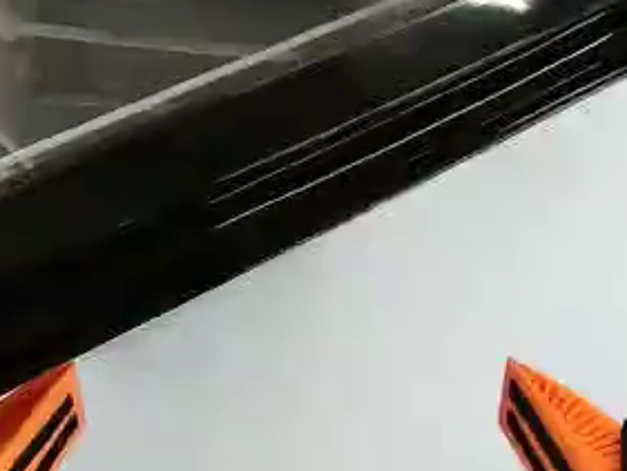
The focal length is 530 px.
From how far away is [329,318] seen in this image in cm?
93.2

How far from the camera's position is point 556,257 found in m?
1.061

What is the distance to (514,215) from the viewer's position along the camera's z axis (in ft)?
3.455

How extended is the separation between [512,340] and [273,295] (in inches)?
18.20

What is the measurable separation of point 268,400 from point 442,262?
0.406 meters

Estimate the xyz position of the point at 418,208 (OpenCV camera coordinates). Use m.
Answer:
(0.194, -0.047, 1.009)

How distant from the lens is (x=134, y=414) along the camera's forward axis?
83.3cm

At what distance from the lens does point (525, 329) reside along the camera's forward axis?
1.025 m

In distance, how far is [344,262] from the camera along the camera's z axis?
3.135 feet

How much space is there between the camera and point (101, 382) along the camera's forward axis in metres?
0.830

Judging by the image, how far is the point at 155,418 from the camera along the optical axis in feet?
2.747

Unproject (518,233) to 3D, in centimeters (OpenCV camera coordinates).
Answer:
(39.4, -0.1, 104.9)

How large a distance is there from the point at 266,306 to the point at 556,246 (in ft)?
1.918

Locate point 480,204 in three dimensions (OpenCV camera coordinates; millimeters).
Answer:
(318, -57, 1039)

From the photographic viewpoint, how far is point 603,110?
1.147 m

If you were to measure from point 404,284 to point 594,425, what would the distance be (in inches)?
33.04

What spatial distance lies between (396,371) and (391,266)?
7.39 inches
